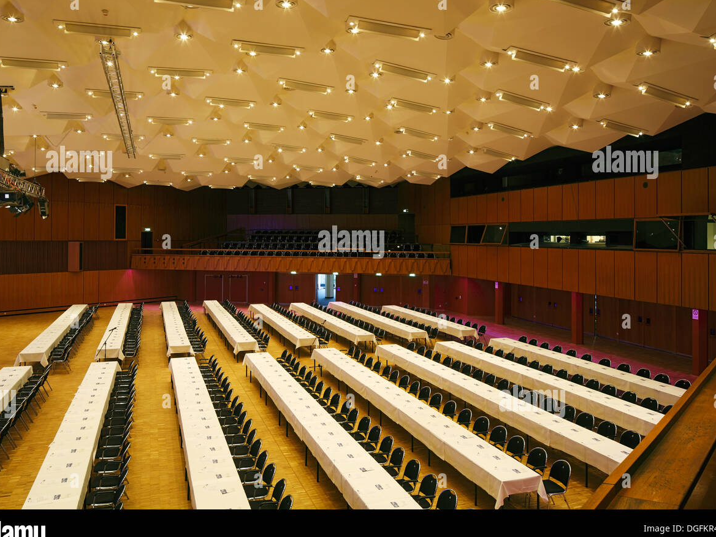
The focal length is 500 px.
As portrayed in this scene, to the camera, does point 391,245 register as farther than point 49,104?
Yes

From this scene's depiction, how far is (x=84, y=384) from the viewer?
1102 cm

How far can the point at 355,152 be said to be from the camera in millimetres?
19805

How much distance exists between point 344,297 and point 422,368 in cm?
1843

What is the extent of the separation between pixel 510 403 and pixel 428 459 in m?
2.02

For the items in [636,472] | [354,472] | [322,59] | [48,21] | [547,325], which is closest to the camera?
[636,472]

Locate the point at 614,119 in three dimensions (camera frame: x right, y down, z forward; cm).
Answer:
(671, -389, 1317)

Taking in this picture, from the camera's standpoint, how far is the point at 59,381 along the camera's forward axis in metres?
14.4

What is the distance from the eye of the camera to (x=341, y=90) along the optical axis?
1228 centimetres

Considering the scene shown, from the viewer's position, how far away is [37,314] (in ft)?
84.7

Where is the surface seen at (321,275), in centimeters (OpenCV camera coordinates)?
(-239, 46, 3259)

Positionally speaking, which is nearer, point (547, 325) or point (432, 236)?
point (547, 325)

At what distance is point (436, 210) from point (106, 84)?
2046 centimetres

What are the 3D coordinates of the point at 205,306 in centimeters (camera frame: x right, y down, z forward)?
(-761, 188, 2480)

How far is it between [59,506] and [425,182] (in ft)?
76.7

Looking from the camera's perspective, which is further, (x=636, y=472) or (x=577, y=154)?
(x=577, y=154)

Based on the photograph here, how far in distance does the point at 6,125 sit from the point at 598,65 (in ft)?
52.3

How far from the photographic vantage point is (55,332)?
1724 centimetres

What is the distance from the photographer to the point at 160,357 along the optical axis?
1735 centimetres

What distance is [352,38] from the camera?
974 cm

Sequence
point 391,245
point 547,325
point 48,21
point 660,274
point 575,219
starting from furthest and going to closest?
point 391,245, point 547,325, point 575,219, point 660,274, point 48,21

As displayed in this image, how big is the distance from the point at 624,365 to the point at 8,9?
15036mm

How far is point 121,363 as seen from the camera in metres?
15.8
